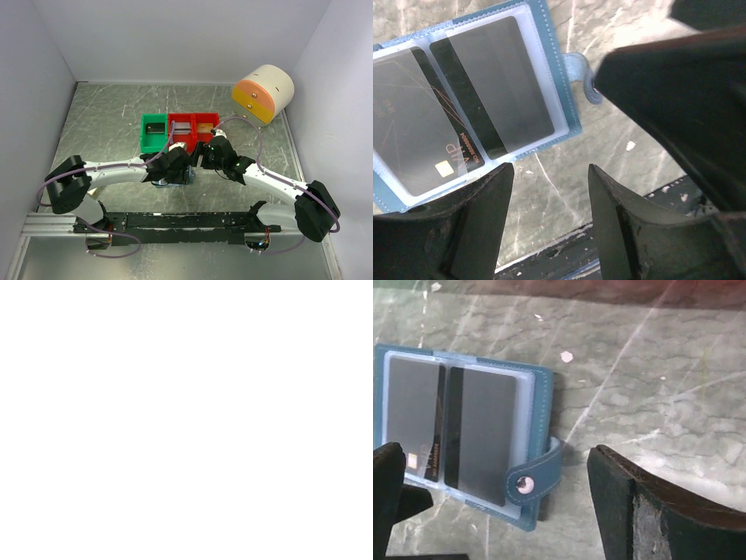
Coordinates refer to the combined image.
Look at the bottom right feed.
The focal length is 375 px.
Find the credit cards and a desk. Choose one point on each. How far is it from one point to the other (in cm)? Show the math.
Credit cards: pixel (484, 423), depth ~ 24.4 cm
Desk: pixel (693, 362), depth ~ 18.7 cm
Gap in the image plane ~ 11.4 cm
Depth gap = 24.4 - 18.7 = 5.7 cm
Total distance = sqrt(gap in the image plane**2 + depth gap**2) = sqrt(11.4**2 + 5.7**2) = 12.7 cm
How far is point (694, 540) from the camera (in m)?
0.065
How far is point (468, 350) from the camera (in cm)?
25.8
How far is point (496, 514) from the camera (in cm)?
24.9
